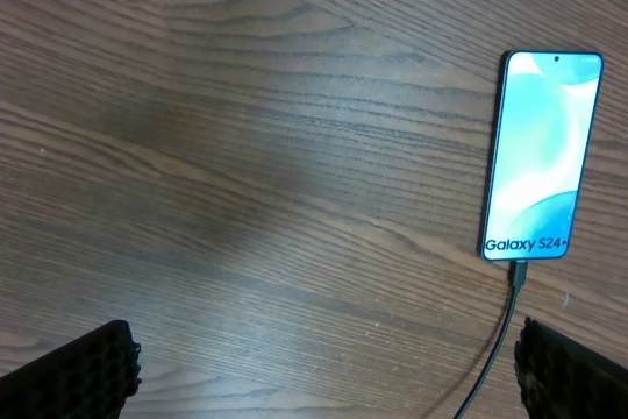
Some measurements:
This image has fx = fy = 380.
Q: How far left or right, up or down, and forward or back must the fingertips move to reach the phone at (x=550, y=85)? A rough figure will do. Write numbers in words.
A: Seventeen centimetres to the right; three centimetres up; twenty-one centimetres forward
